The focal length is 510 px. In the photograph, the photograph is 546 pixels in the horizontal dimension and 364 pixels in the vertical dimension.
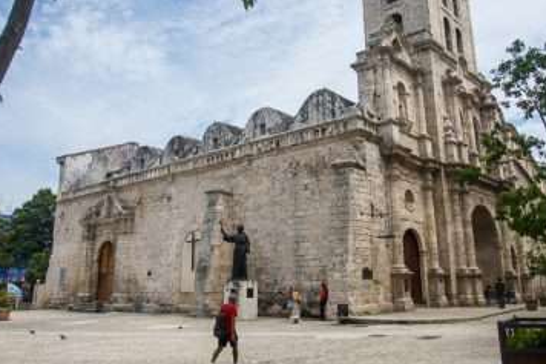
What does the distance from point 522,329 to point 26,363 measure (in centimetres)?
827

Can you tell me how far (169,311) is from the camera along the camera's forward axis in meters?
24.5

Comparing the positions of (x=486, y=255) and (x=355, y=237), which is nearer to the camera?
(x=355, y=237)

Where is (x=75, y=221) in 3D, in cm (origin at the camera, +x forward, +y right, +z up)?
(3064, -1162, -221)

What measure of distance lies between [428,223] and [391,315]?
18.8ft

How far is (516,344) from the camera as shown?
5.22 meters

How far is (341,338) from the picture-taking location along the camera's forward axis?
12.3 meters

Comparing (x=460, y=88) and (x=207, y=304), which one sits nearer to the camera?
(x=207, y=304)

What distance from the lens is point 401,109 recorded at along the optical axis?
22263 mm

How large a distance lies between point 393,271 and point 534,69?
14.6 m

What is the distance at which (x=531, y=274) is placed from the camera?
6963mm

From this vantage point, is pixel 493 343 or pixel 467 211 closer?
pixel 493 343

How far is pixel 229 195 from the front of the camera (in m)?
22.2

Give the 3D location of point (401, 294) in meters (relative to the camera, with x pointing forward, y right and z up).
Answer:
(20.03, 4.96, -4.22)

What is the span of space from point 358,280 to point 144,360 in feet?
34.1

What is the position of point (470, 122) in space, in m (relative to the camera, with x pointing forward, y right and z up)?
(26.47, 10.42, 3.24)

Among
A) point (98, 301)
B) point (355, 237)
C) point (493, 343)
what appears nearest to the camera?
point (493, 343)

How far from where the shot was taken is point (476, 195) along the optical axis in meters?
24.5

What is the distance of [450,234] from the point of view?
22.6m

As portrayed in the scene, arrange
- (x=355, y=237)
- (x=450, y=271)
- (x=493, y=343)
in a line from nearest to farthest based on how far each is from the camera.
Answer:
(x=493, y=343), (x=355, y=237), (x=450, y=271)

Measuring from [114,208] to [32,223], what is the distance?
61.6ft

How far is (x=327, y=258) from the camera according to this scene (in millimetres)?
19196

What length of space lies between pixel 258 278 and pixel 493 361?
13.7m
